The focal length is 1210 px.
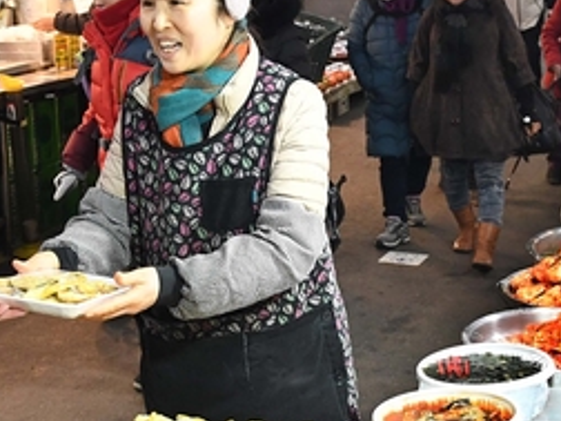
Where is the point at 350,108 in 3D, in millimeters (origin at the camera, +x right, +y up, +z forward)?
(901, 1315, 15553)

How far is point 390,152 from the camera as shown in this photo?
8.51 m

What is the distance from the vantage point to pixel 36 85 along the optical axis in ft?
28.0

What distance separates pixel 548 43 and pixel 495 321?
22.1ft

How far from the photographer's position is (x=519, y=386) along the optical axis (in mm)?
2751

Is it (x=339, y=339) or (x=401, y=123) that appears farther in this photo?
(x=401, y=123)

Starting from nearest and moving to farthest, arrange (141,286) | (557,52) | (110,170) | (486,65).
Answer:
(141,286) < (110,170) < (486,65) < (557,52)

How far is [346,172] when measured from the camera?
37.6 feet

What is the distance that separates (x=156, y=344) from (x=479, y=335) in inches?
40.9

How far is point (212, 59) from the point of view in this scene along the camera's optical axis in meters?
2.95

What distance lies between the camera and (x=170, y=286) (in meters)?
2.79

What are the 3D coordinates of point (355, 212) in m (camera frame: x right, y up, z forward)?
(0.61, -0.02, 9.91)

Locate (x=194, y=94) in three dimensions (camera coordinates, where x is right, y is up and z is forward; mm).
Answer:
(-206, 279, 2915)

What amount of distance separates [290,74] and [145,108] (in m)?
0.38

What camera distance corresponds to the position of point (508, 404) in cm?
268

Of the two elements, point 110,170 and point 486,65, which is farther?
point 486,65

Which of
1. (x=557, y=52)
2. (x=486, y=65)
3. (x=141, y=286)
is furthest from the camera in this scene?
(x=557, y=52)

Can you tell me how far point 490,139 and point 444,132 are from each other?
30 centimetres

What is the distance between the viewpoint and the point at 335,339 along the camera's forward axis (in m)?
3.16

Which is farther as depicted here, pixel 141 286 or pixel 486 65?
pixel 486 65

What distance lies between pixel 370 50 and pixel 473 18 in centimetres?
103

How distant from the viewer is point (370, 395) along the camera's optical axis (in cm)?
598

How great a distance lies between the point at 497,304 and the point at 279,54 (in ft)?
6.87
